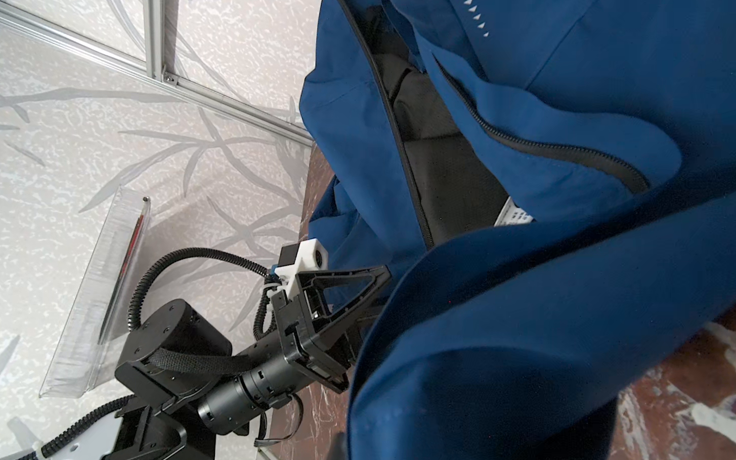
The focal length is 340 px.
- Let me know the depth of pixel (618, 49). Roughly is fine.
- 0.20 meters, roughly.
- Range to pixel (175, 166)? Roughly is fine.
- Around 0.80 meters.
- What's the 3D distance pixel (272, 111) to pixel (618, 49)? Roughly is fine.
- ~0.83 meters
- What depth would a depth sensor at the camera report for pixel (26, 56)? Roughly is fine.
- Approximately 0.70 meters.
- pixel (81, 332) vs pixel (32, 21), which is further away
- Pixel (32, 21) is farther.
- How far apart are pixel (175, 166) and pixel (81, 332) in real space, point to point? Roughly is fine.
- 0.39 meters or so.
- Order pixel (272, 111) and pixel (139, 333) by distance to the camera: which is closest?
- Pixel (139, 333) is closer.
- distance pixel (26, 56) and pixel (139, 333)
Roughly is fine.
- approx 0.81 meters
